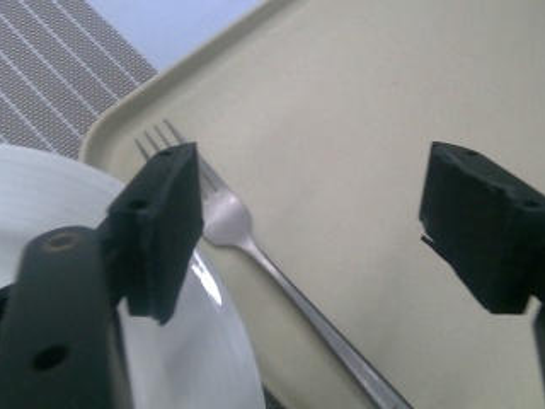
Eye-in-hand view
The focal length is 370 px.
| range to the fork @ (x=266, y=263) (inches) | 6.5 |
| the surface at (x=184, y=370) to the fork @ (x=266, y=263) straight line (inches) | 2.2 |
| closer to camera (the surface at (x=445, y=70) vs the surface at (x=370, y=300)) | surface at (x=370, y=300) |
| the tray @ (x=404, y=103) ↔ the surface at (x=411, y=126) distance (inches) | 0.6 |
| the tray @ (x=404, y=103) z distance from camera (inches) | 8.0 |
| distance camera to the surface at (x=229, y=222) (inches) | 6.7 |
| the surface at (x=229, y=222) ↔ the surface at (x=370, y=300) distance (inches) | 2.9 |
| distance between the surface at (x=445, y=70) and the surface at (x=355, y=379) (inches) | 7.0 |
